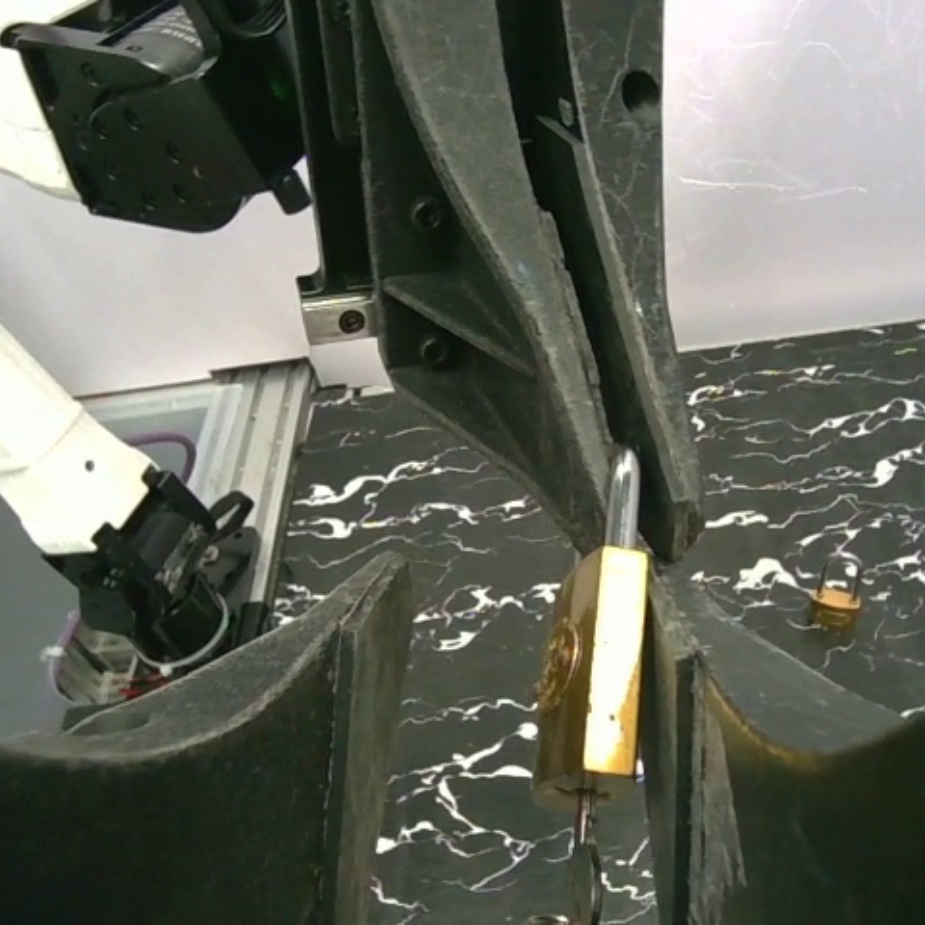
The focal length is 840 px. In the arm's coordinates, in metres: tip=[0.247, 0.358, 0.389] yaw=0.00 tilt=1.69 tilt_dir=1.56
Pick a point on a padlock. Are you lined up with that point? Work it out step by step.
Padlock: pixel (598, 665)
Spot straight below the gripper: below the image
Gap right in the image: about 0.014 m
Gap up in the image: about -0.032 m (as if seen from straight overhead; perspective puts the point's pixel above the landing spot)
Image right, in the arm's axes = (cos(yaw), sin(yaw)) = (cos(0.00), sin(0.00)) = (1.000, 0.000)
Image up, in the arm's axes = (-sin(yaw), cos(yaw)) = (0.000, 1.000)
Move = gap right * image right + gap up * image up = 0.014 * (1.000, 0.000) + (-0.032) * (0.000, 1.000) = (0.014, -0.032) m
Goal = tip + move = (0.247, 0.358) + (0.014, -0.032) = (0.261, 0.326) m
Distance to move = sqrt(0.014^2 + (-0.032)^2) = 0.035 m
Lined up (within 0.02 m)? 0.035 >= 0.02, so no
